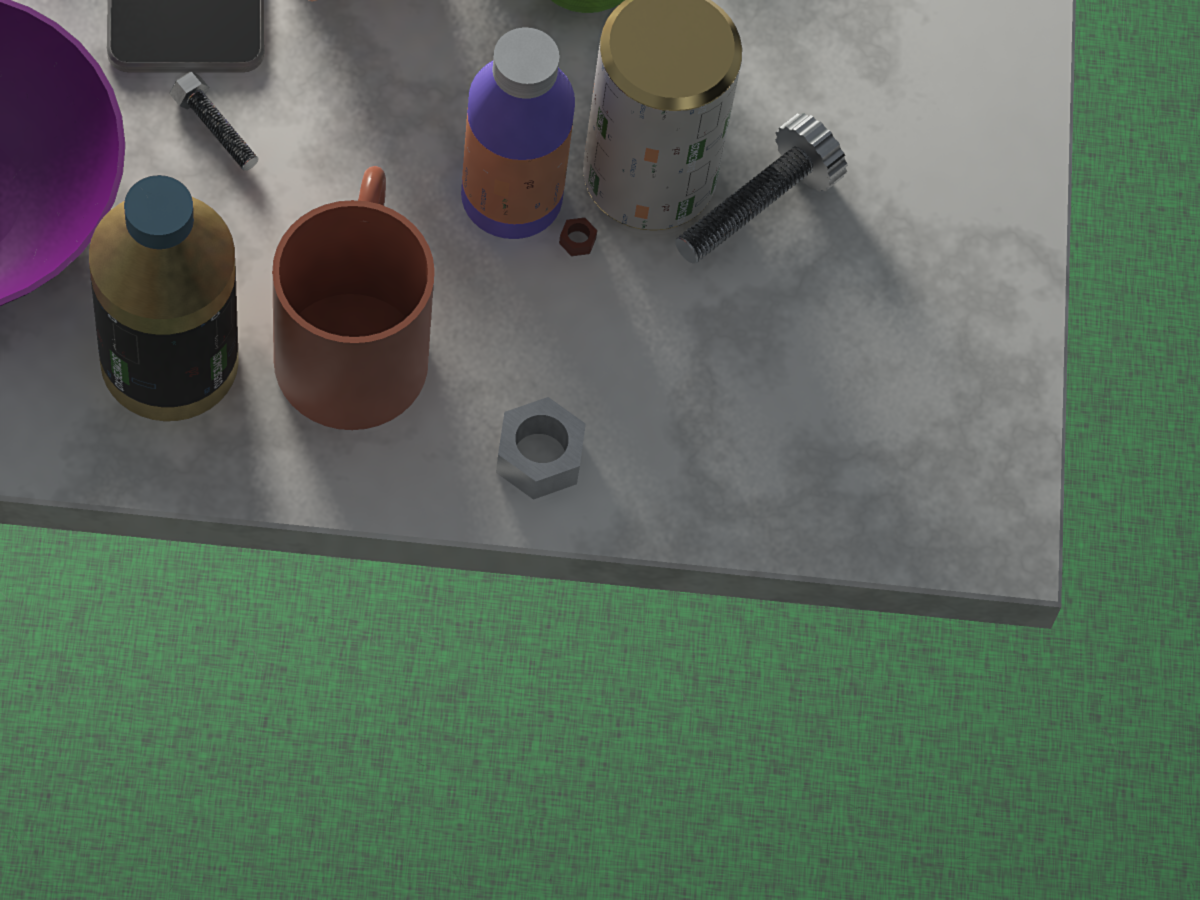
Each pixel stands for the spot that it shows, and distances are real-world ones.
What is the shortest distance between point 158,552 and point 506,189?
952mm

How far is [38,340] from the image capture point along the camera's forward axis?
1.743 meters

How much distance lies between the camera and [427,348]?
5.638ft

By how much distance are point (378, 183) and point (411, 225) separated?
3.5cm

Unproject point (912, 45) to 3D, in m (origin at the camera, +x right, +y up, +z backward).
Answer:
(0.157, 0.203, -1.850)

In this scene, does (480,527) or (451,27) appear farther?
(451,27)

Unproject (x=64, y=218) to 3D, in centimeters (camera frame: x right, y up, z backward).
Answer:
(-25.5, 11.0, -175.5)

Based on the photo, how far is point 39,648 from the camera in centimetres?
259.5

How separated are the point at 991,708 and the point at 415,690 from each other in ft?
1.349

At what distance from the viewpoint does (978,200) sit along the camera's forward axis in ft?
5.951

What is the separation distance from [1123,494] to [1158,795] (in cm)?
23.5

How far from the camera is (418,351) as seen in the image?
1.699 m

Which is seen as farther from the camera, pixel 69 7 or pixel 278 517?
pixel 69 7

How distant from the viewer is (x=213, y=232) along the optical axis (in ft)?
5.386

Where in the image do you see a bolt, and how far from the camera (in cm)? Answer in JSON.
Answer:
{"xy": [795, 165], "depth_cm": 178.5}

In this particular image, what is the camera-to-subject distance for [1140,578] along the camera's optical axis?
2681mm

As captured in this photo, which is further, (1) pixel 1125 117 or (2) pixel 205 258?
(1) pixel 1125 117

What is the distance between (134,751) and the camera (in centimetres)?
256.7
